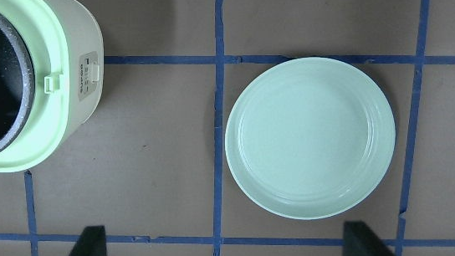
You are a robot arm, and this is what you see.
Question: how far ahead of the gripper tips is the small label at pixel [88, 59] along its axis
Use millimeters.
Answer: 222

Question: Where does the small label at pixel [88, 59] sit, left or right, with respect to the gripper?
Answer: left

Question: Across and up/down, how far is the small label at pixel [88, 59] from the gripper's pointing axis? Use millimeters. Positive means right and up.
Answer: [-115, 69]

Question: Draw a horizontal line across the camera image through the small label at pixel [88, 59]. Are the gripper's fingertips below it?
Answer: yes

